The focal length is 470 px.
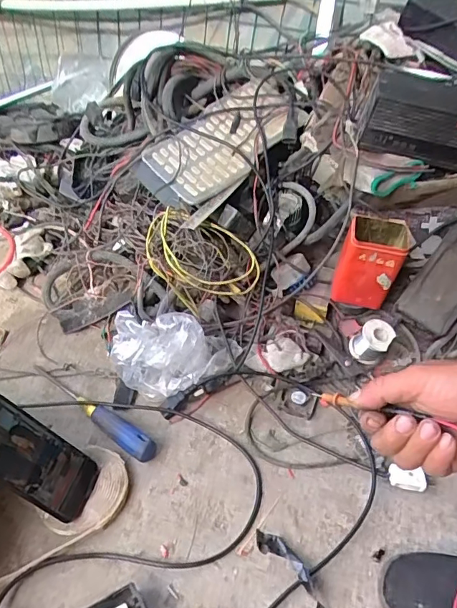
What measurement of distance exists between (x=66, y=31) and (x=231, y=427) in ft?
3.128

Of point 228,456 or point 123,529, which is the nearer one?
point 123,529

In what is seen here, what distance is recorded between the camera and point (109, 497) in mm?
586

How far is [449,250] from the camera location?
0.781 meters

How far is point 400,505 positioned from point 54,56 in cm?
119.5

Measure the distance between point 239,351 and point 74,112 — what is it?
2.379ft

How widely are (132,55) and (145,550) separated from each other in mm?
1035

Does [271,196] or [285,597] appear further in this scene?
[271,196]

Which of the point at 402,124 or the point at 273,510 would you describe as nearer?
the point at 273,510

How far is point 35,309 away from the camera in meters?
0.821

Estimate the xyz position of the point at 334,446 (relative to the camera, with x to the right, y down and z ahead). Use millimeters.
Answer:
(151, 202, 667)

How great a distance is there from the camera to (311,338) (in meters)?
0.775

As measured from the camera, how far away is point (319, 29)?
3.459ft

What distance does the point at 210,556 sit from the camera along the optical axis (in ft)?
1.816

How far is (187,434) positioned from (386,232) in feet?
1.481

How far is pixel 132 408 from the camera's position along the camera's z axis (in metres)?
0.679

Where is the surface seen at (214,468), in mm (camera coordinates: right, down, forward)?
(-19, 223, 635)

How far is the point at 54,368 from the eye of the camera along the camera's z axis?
0.737m

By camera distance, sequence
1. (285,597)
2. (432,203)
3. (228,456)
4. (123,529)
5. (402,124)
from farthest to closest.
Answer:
(432,203), (402,124), (228,456), (123,529), (285,597)

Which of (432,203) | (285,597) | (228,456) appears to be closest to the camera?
(285,597)

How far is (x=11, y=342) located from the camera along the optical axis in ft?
2.535

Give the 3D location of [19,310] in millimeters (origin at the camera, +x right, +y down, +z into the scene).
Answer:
(-365, 12, 824)

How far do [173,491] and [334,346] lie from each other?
0.345 metres
